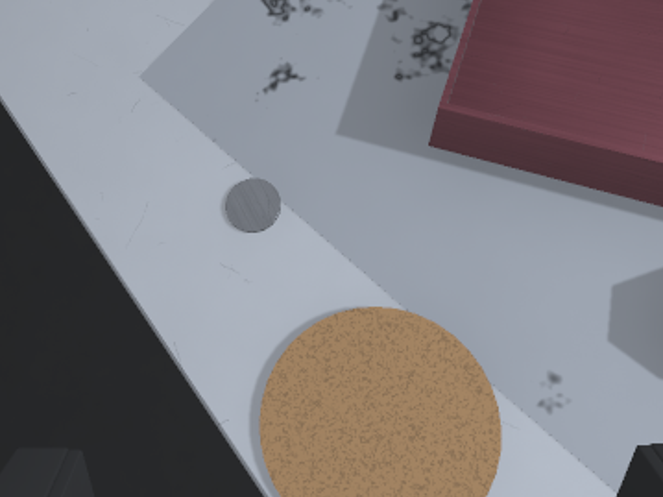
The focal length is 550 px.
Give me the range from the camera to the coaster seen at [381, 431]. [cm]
22.1 centimetres
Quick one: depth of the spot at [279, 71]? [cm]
26.6 centimetres
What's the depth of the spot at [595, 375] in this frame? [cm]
22.6 centimetres
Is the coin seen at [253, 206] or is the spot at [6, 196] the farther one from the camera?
The spot at [6, 196]
